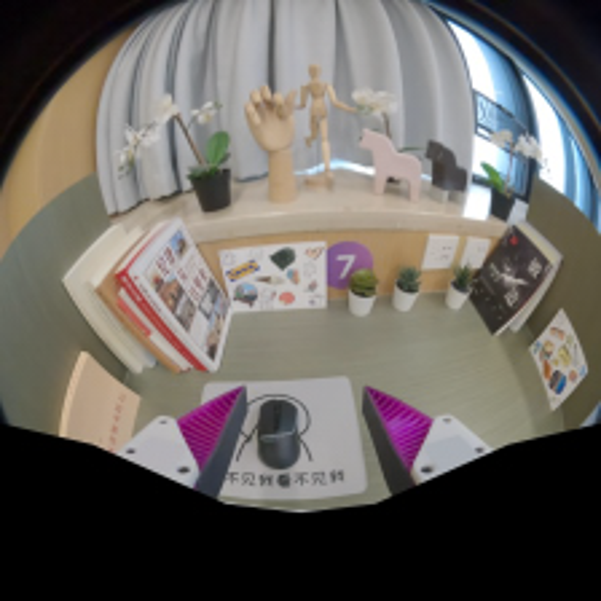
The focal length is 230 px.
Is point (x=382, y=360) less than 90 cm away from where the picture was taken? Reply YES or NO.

YES

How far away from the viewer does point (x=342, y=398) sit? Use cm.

35.1 cm

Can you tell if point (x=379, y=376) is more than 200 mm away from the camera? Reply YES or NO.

YES

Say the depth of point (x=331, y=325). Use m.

0.469 m

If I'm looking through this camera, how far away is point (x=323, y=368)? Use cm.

39.6 cm

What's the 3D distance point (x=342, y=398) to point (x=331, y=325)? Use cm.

15.9 cm

